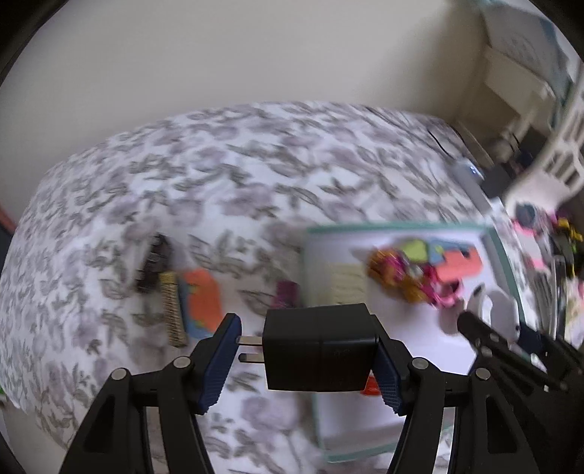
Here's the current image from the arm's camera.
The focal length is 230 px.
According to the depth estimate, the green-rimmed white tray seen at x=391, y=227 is 9.6 inches from the camera.
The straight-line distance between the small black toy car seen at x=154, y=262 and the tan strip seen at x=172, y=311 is 2.3 inches.
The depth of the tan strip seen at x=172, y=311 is 7.8 inches.
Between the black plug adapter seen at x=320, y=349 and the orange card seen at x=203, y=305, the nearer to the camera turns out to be the black plug adapter.
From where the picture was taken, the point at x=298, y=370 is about 3.3 inches away.
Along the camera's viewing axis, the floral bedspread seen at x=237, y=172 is 12.6 inches out.
